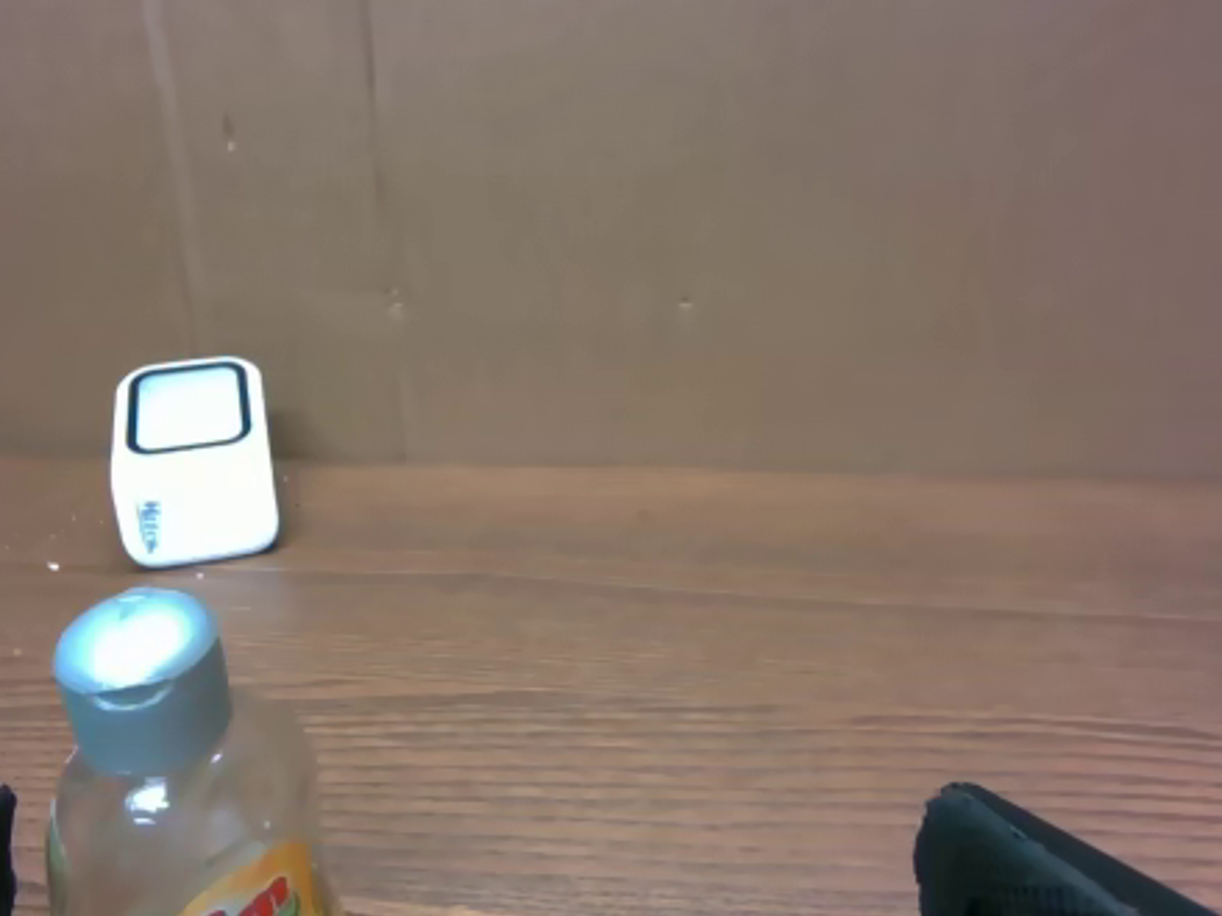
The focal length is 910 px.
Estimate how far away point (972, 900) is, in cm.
8.5
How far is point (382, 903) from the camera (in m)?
0.31
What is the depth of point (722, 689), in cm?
40.5
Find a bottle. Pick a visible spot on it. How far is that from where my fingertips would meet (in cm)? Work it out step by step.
Where the fingertips would meet: pixel (485, 826), depth ≈ 9.5 cm
Bottle: pixel (196, 911), depth ≈ 18.2 cm
Forward = object depth − fingertip depth = 18.2 − 9.5 = 8.7 cm
Right of the fingertips ≈ -5.9 cm
Down from the fingertips ≈ 5.0 cm
Straight-line distance = √(forward² + right² + down²) = √(8.7² + (-5.9)² + 5.0²) = 11.6 cm
